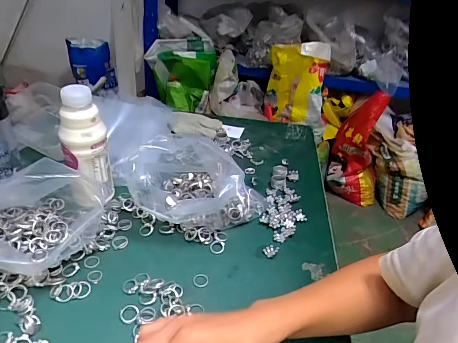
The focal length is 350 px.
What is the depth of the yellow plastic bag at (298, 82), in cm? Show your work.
Endpoints: (300, 43), (300, 122)
Actual size ≈ 37.2 cm
Size in the image = 122 - 43 = 79 px
Depth = focal length * actual size / size in the image = 350 * 37.2 / 79 = 164.8 cm
